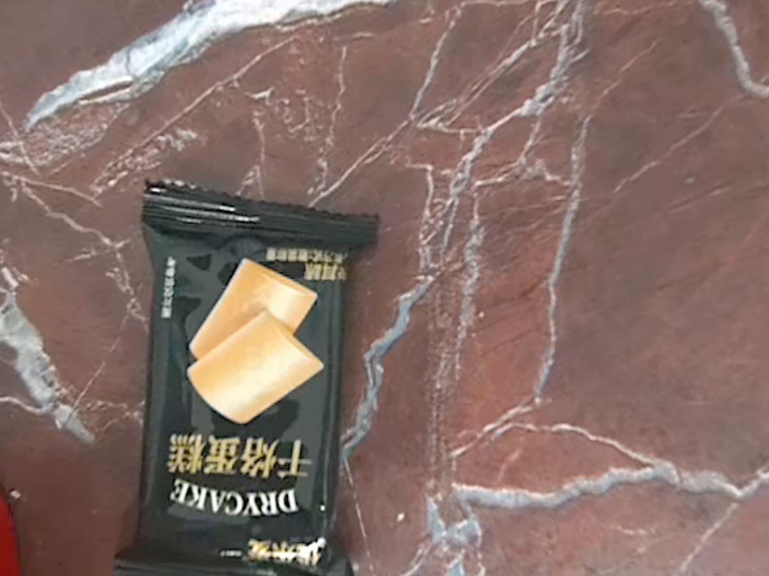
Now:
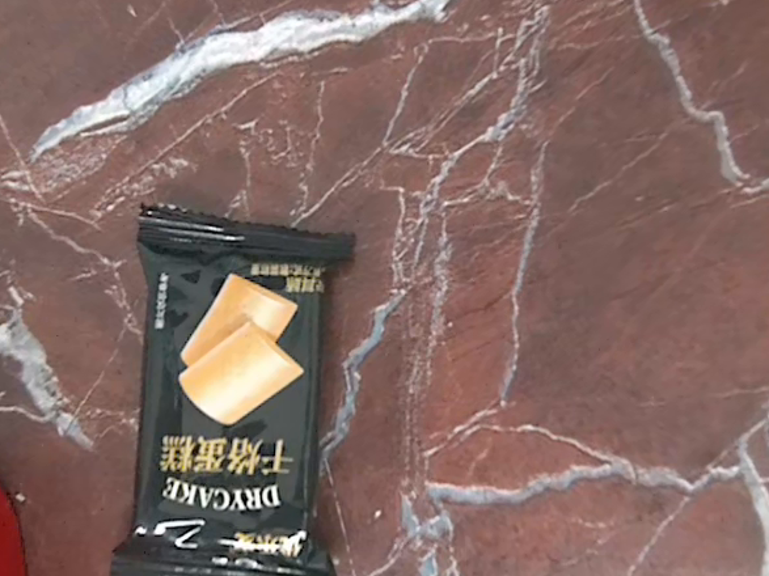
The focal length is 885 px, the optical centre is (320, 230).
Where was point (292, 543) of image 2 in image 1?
[311, 551]
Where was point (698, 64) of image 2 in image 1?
[757, 34]
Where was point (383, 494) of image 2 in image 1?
[406, 496]
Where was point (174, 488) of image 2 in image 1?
[183, 491]
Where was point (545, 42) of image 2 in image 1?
[589, 7]
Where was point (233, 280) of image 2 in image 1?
[247, 266]
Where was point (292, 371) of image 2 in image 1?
[311, 365]
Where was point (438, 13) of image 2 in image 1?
out of view
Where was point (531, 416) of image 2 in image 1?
[567, 415]
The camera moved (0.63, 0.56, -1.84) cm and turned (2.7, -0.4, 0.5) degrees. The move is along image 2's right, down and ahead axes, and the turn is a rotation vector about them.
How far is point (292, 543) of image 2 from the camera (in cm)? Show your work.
In image 1: (311, 551)
Lens distortion: small, but non-square pixels can throw off triangulation
Depth ≈ 20.6 cm
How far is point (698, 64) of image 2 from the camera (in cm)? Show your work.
In image 1: (757, 34)
Lens distortion: small, but non-square pixels can throw off triangulation
Depth ≈ 22.4 cm
